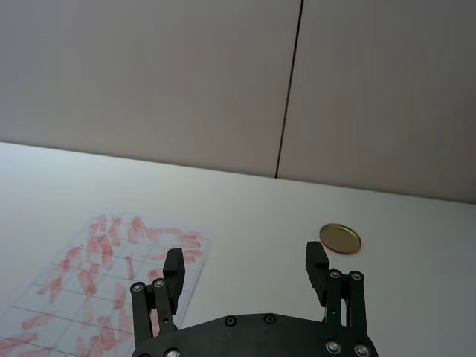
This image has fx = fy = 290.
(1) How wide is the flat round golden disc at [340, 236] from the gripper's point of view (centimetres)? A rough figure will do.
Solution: About 6 cm.
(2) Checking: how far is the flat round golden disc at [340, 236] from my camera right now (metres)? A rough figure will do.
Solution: About 0.46 m.
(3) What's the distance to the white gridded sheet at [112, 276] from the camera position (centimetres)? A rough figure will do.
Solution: About 39 cm.
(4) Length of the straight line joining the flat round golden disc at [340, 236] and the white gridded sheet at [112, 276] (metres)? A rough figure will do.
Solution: About 0.34 m.
